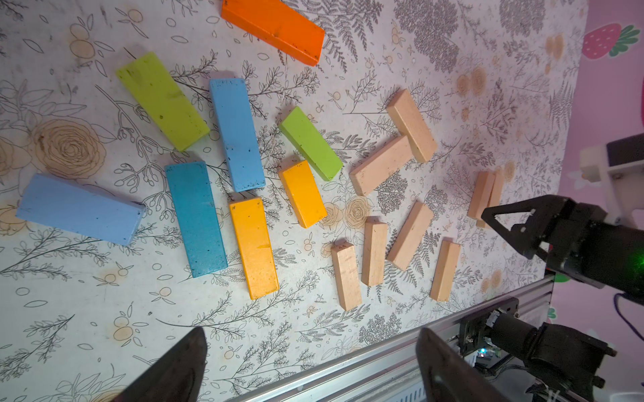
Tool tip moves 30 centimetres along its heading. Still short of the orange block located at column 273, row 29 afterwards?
No
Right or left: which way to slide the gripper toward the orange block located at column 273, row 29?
Left
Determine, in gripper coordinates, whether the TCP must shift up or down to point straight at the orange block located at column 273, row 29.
Up
